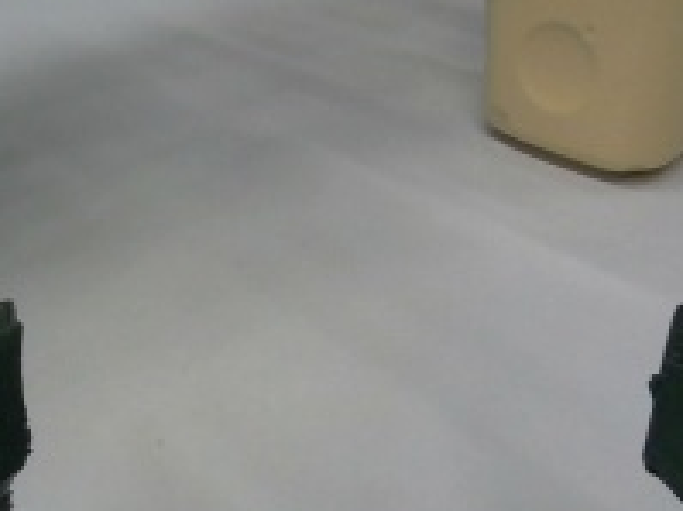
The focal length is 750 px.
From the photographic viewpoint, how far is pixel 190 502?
0.197 m

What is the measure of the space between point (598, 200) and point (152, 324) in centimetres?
17.1

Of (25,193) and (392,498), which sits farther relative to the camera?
(25,193)

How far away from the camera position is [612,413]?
214mm

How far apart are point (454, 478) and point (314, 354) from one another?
61 mm

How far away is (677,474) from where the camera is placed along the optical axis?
0.294ft

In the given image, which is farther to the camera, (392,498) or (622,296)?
(622,296)

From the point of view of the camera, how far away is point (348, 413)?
21.9cm

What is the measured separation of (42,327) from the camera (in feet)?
0.835

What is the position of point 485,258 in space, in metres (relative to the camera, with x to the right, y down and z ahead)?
(0.050, 0.002, 0.270)

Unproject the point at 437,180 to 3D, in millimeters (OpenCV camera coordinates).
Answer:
(38, -30, 310)

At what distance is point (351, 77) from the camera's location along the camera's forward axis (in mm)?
386

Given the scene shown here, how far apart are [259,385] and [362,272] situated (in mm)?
61

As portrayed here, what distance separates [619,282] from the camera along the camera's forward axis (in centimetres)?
25.5

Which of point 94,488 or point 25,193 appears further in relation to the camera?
point 25,193

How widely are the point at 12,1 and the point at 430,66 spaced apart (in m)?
0.319

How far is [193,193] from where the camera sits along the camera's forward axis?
314 mm
